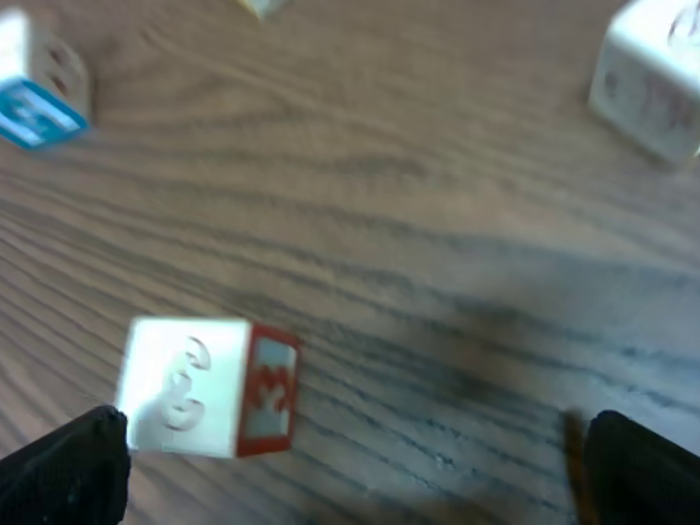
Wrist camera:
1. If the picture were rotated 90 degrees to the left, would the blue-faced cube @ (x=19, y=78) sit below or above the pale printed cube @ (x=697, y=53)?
below
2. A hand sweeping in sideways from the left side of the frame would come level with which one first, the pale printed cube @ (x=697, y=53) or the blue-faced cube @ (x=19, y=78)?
the blue-faced cube
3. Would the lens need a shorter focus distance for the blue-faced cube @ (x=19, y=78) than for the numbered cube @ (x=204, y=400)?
no
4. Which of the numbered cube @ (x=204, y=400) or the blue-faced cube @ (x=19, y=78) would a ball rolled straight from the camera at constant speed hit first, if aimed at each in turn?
the numbered cube
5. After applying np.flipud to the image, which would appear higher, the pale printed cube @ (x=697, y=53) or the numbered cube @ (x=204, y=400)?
the numbered cube
